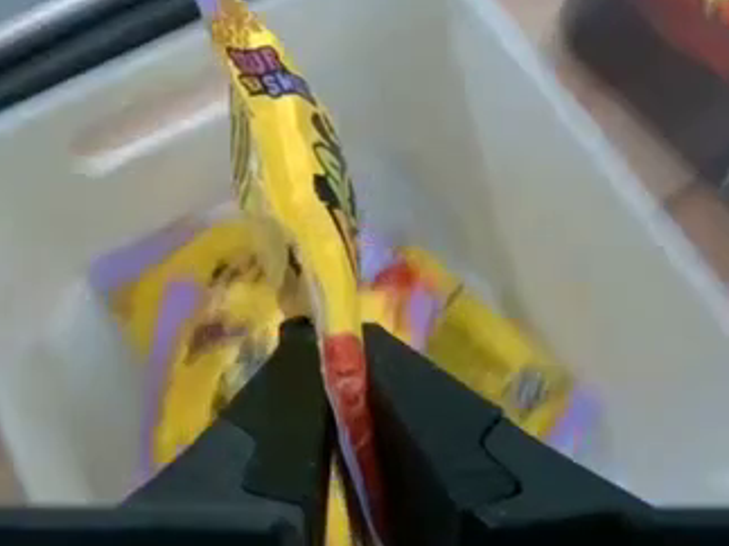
Looking at the spot at 615,459 and the spot at 648,337, what sits nearer the lens is the spot at 648,337.
From where the picture was taken, the spot at 62,436 is about 18.0 centimetres away.
The camera is separated from the spot at 274,490 by 6.1 centimetres.
The camera sees the spot at 107,474 at a depth of 19.0 centimetres.
The spot at 497,156 has a depth from the camera of 18.9 centimetres.
Measured from the camera, the spot at 551,186 is 17.6 centimetres away.
Taking depth into account, the spot at 615,459 and the spot at 274,490 are 17.2 centimetres apart.
